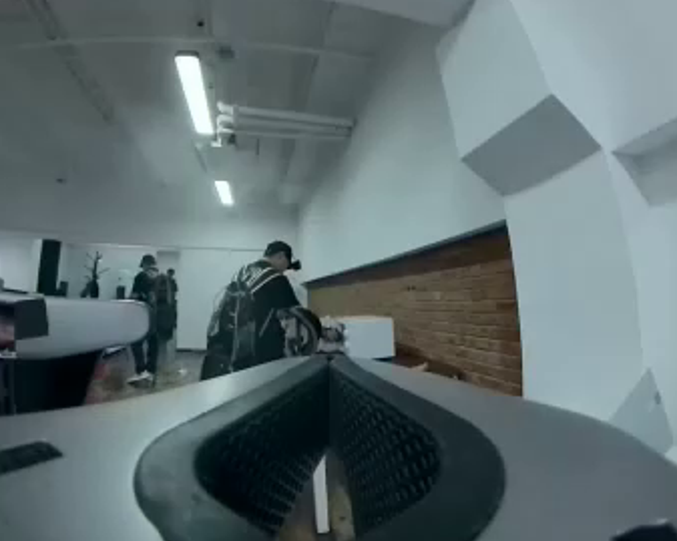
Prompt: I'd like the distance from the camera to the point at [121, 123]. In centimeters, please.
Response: 325.4 centimeters

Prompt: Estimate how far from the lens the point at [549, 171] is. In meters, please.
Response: 0.769 meters

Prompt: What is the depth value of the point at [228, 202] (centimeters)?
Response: 517.0 centimeters

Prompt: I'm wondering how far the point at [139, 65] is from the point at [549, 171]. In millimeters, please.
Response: 3574 millimeters

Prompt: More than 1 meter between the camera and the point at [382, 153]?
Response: yep

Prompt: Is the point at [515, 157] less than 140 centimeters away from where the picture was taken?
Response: yep

